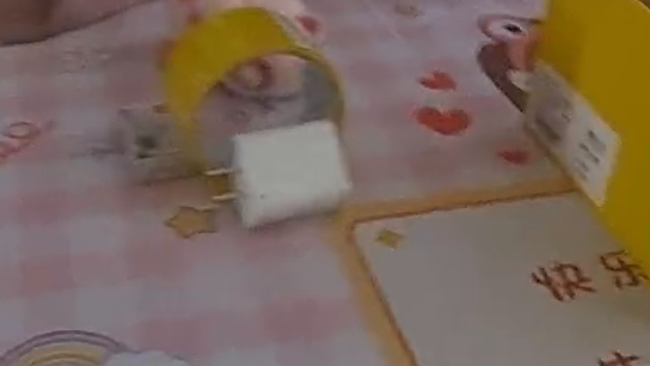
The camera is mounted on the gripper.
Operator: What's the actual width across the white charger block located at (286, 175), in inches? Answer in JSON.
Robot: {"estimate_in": 2.2}
